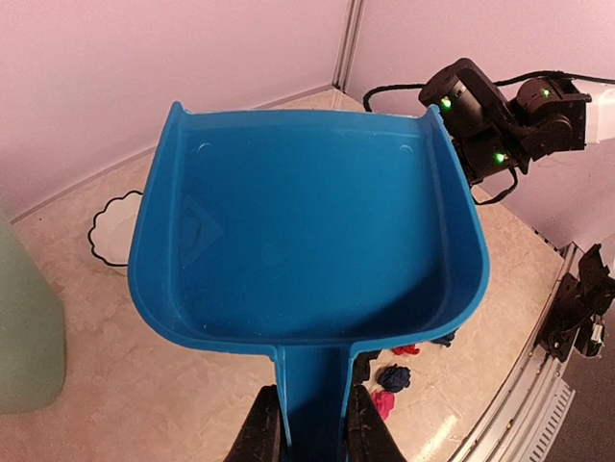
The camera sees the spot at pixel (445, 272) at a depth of 12 centimetres.
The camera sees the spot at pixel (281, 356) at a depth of 8 centimetres.
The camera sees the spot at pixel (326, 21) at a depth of 73 centimetres.
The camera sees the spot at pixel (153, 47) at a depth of 50 centimetres.
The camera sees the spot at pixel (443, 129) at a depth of 13 centimetres.
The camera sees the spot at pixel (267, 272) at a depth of 12 centimetres.
